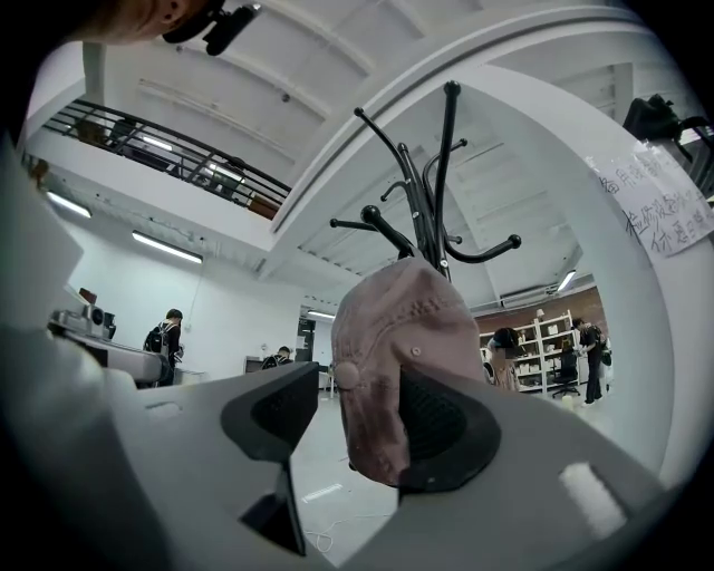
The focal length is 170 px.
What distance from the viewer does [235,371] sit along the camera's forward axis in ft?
7.298

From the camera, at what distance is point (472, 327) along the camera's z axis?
0.121 metres

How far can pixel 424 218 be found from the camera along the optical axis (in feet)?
0.844

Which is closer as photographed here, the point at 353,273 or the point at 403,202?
the point at 403,202

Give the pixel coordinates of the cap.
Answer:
(401, 357)

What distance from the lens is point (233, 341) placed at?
2.343 meters

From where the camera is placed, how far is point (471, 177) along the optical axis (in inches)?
45.82

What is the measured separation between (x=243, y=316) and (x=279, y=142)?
4069 mm

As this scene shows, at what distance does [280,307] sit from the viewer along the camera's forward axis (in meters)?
3.036

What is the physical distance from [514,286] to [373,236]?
2.958 metres

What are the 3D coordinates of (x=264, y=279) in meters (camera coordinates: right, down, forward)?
(-1.730, -0.082, 2.860)

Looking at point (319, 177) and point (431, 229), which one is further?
point (319, 177)

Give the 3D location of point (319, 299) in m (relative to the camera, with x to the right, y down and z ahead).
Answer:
(-0.939, 0.370, 3.921)

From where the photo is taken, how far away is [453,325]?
0.121 m

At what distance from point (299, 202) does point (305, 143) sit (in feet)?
10.433

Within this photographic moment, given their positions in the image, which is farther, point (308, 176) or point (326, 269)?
point (326, 269)

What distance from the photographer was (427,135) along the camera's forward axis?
75.1 cm

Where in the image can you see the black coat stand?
[430, 212]

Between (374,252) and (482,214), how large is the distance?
1.416 m
